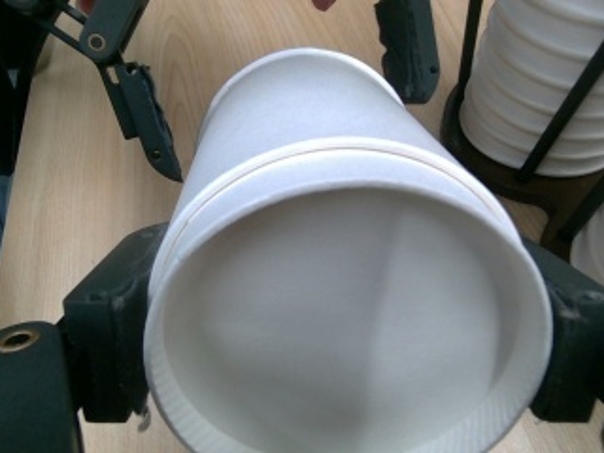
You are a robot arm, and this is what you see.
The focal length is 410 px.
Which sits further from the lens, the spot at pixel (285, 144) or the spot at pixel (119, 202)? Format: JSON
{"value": "spot at pixel (119, 202)"}

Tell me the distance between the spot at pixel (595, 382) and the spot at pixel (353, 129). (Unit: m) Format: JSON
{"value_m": 0.059}

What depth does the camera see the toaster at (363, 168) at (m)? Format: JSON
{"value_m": null}

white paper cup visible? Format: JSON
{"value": true}

